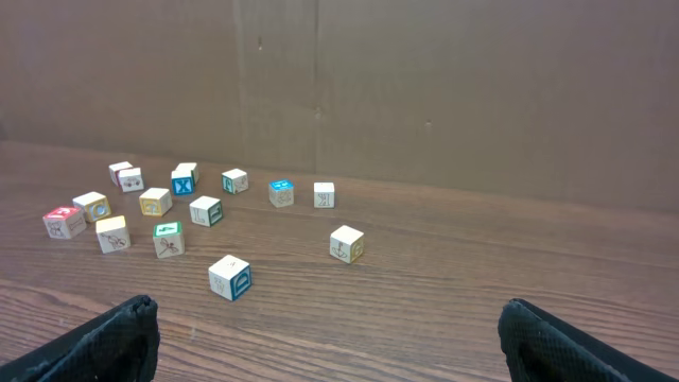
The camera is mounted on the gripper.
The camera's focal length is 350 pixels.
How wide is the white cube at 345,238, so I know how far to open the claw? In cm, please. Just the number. 3.9
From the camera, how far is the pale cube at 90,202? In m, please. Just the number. 0.466
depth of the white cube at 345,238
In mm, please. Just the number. 405
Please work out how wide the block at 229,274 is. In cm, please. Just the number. 4.4
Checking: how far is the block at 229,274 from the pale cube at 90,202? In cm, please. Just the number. 26.9
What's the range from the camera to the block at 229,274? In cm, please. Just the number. 34.2
